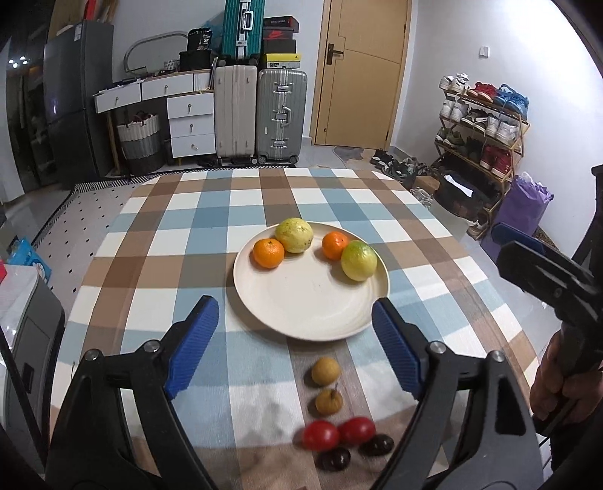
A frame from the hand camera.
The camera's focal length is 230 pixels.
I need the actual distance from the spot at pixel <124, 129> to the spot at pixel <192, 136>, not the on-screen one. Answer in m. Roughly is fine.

That's roughly 0.7 m.

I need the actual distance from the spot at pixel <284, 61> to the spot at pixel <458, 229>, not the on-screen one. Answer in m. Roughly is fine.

That's roughly 1.7 m.

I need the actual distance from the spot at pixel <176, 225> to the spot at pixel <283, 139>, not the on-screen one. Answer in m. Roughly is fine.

That's roughly 1.6 m.

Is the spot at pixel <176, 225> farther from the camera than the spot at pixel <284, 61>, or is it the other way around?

Farther: the spot at pixel <284, 61>

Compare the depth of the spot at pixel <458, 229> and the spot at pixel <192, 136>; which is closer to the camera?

Closer: the spot at pixel <458, 229>

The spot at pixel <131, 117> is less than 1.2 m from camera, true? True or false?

False.

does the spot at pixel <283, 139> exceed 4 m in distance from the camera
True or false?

False.

